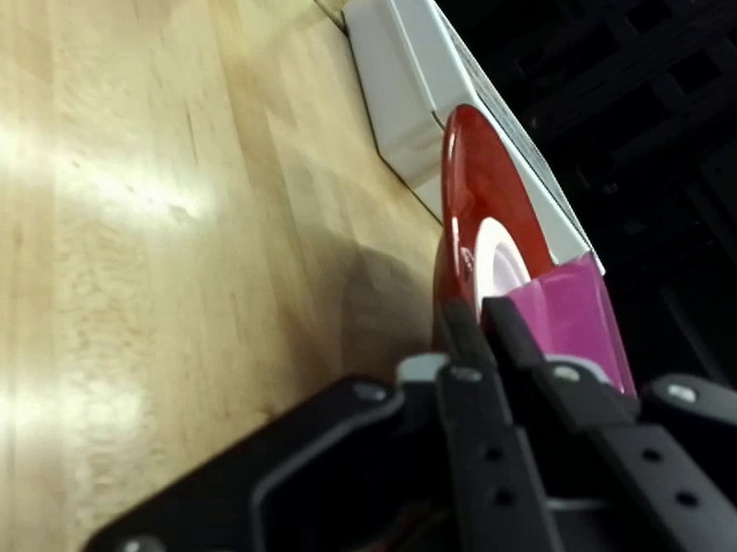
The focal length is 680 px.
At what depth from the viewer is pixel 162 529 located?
0.085 meters

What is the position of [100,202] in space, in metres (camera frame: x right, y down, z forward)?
(-0.063, -0.017, 0.157)

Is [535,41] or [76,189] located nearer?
[76,189]

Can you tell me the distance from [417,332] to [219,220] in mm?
130

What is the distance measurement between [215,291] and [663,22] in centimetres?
125.2

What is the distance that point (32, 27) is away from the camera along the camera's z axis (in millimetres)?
168

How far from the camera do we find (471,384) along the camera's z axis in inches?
4.84

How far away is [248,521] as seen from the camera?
0.289ft

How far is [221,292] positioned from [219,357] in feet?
0.073

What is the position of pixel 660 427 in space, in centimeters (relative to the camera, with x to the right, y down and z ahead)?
(4.9, 2.5, 11.4)

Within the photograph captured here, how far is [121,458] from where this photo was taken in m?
0.125

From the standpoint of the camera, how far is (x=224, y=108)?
0.245m

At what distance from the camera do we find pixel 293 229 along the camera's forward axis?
9.56 inches

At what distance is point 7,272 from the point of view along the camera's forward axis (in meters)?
0.124

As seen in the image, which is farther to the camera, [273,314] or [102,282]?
[273,314]

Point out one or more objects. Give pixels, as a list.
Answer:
- white dish (498,256)
- pink cup (573,311)
- red plate (481,164)

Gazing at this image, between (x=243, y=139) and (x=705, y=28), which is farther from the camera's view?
(x=705, y=28)
